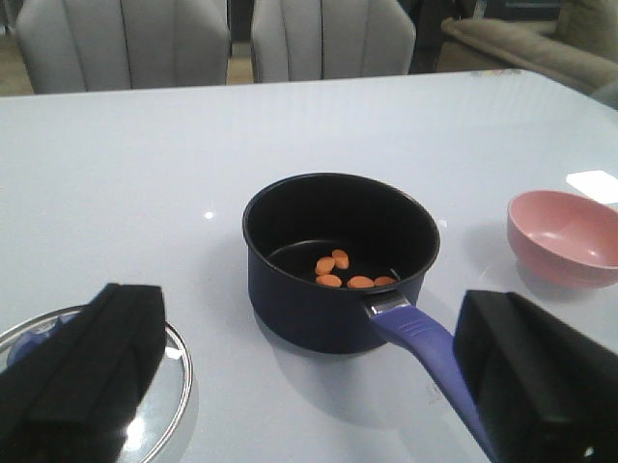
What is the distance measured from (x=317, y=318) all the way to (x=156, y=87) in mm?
1046

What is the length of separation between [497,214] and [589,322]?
18.1 centimetres

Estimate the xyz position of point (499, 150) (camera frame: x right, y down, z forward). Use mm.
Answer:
(309, -99, 776)

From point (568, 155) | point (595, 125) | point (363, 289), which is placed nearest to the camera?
point (363, 289)

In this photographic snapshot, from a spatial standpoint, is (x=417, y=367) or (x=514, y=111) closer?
(x=417, y=367)

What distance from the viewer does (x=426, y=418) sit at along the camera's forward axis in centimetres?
36.8

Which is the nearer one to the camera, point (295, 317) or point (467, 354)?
point (467, 354)

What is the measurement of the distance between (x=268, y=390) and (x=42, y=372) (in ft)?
1.05

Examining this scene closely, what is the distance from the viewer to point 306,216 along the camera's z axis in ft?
1.68

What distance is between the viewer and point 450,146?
0.77m

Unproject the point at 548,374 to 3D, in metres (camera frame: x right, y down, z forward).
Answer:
(0.041, 0.028, 0.081)

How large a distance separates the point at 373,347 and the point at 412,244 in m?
0.11

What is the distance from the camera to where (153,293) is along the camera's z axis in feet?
0.34

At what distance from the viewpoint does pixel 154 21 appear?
119.1 cm

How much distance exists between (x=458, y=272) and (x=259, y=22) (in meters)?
0.93

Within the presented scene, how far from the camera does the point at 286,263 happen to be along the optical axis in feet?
1.64

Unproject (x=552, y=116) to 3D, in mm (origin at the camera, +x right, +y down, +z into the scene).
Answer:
(470, -185, 928)

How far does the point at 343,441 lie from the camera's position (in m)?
0.35

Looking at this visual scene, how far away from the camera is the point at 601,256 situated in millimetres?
525

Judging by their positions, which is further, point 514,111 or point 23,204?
point 514,111

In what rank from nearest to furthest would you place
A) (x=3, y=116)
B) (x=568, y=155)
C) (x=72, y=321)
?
(x=72, y=321)
(x=3, y=116)
(x=568, y=155)

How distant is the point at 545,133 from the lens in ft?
2.79
